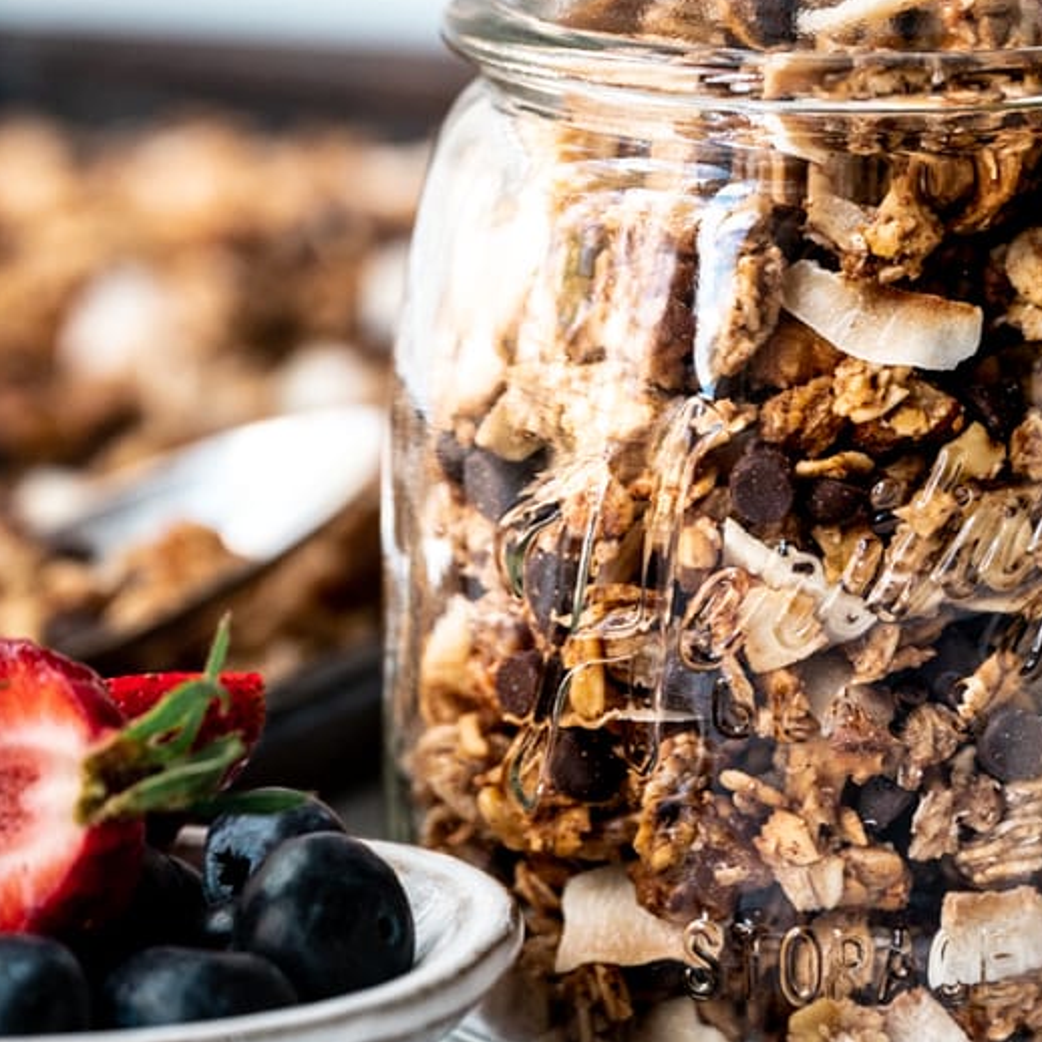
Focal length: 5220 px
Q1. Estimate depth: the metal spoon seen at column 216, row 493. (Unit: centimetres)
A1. I'd estimate 60.1 cm.

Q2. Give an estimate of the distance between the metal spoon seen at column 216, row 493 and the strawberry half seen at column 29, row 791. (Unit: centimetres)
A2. Looks like 16.7 cm.

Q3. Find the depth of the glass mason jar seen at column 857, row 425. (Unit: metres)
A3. Somewhere near 0.445 m.

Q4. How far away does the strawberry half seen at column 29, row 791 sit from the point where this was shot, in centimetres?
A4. The strawberry half seen at column 29, row 791 sits about 43.5 cm away.

